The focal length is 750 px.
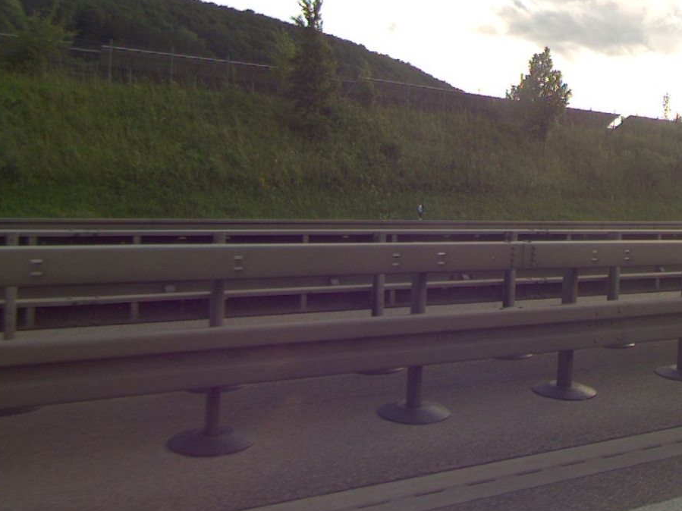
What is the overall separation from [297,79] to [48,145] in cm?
1065

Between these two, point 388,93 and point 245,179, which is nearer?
point 245,179

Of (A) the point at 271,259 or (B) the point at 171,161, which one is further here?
(B) the point at 171,161

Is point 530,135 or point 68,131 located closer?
point 68,131

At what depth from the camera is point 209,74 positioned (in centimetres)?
3834

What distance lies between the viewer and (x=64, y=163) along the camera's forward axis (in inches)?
1101

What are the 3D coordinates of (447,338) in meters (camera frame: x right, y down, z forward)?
(0.69, 0.51, 4.78)

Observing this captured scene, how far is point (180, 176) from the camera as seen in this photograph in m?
29.3

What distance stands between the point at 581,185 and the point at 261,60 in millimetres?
18233

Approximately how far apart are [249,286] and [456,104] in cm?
4167

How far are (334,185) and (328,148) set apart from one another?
2.66m

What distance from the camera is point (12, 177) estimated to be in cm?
2681

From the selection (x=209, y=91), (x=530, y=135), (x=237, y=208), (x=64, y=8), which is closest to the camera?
(x=237, y=208)

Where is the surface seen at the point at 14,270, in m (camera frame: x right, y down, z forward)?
(-1.57, 0.06, 4.03)

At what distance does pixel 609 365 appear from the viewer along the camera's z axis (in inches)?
243

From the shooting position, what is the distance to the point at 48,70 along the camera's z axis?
107 ft

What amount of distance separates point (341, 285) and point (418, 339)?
6.17 feet

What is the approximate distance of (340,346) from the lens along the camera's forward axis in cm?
450

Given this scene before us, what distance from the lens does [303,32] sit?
113ft

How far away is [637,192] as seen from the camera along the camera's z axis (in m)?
41.7

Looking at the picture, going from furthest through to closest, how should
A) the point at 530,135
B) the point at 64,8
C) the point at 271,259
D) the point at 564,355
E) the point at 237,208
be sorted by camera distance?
the point at 530,135 → the point at 64,8 → the point at 237,208 → the point at 564,355 → the point at 271,259

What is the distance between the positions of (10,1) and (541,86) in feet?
84.9

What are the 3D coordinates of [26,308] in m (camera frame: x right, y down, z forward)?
(-2.13, 0.33, 5.67)
